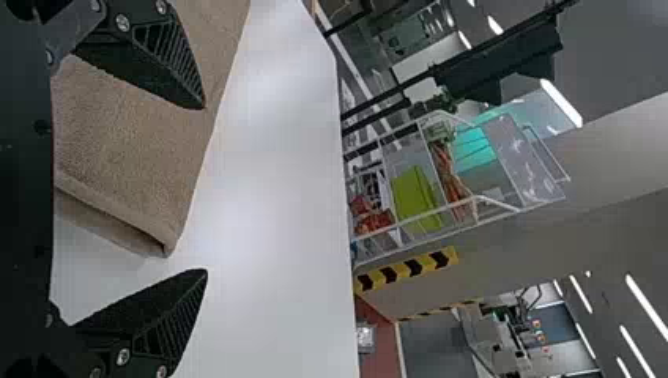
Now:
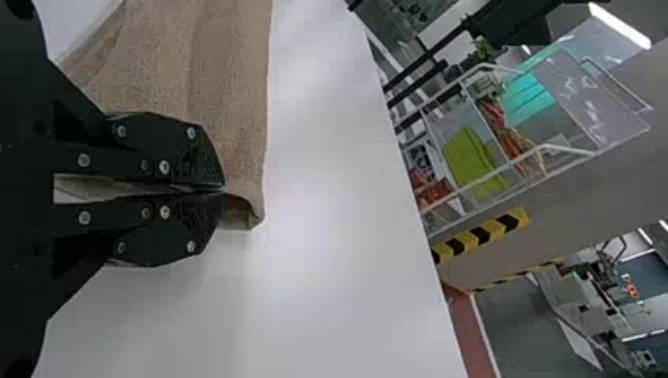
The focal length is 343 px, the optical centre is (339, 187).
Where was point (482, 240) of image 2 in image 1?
[414, 272]
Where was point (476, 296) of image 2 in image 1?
[401, 325]
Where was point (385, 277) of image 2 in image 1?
[302, 301]
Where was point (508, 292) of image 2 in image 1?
[431, 324]
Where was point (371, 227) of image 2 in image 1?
[299, 253]
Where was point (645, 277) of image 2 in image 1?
[553, 326]
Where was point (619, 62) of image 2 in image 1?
[556, 133]
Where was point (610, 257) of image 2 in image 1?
[526, 303]
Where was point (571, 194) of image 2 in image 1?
[497, 243]
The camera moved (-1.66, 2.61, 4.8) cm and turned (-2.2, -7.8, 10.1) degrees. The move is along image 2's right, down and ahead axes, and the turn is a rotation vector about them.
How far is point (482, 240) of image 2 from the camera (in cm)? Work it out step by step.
In image 1: (414, 272)
Lens distortion: small
Corrected for the turn = (414, 272) rotated by (2.2, 7.8, -10.1) degrees = (477, 242)
Shift in x = 477 - 482 = -5 px, too small to triangulate
Depth by eye ≈ 227.3 cm
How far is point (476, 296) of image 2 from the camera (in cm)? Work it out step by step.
In image 1: (401, 325)
Lens distortion: small
Corrected for the turn = (401, 325) rotated by (2.2, 7.8, -10.1) degrees = (472, 298)
Shift in x = 472 - 476 = -4 px, too small to triangulate
Depth by eye ≈ 311.8 cm
